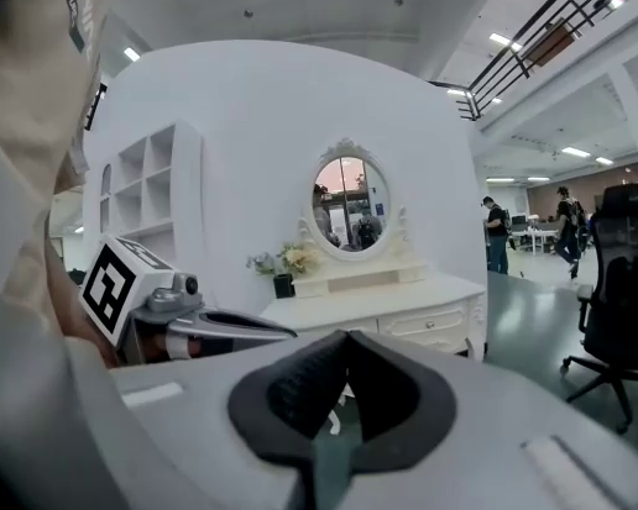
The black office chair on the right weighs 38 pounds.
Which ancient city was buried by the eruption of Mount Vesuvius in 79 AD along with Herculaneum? Pompeii
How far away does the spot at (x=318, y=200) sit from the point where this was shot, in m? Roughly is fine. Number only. 1.10
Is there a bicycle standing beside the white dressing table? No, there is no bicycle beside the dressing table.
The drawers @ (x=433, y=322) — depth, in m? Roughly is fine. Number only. 0.65
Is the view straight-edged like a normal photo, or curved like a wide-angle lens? Curved, like a wide-angle lens
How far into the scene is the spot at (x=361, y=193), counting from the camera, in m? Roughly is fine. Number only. 1.07
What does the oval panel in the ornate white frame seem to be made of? Mirrored glass
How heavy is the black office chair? 38 pounds
